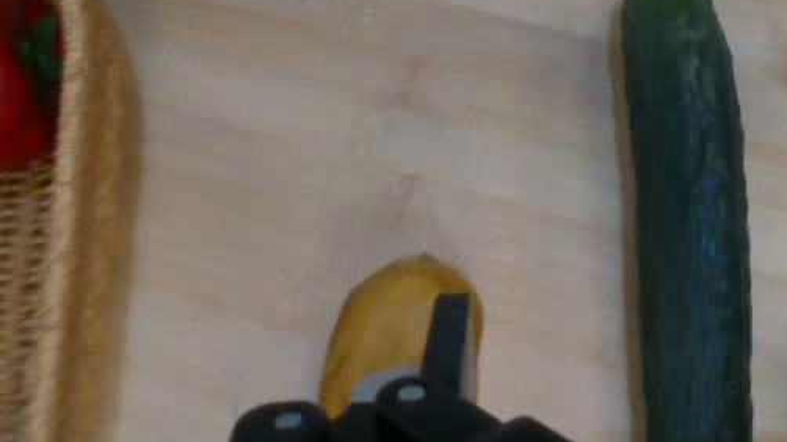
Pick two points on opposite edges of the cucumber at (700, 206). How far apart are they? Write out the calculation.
Actual size ≈ 3.8 cm
Endpoints: (636, 210), (747, 204)
Size in the image = √((747 − 636)² + (210 − 204)²) = 111 px
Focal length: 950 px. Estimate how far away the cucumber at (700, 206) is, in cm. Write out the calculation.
Distance = focal length × actual size ÷ size in the image = 950 × 3.8 ÷ 111 = 32.5 cm
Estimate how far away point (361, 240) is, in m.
0.372
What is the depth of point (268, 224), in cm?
37.8
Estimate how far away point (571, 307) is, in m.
0.354
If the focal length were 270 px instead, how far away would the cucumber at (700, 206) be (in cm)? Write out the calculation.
Distance = focal length × actual size ÷ size in the image = 270 × 3.8 ÷ 111 = 9.2 cm
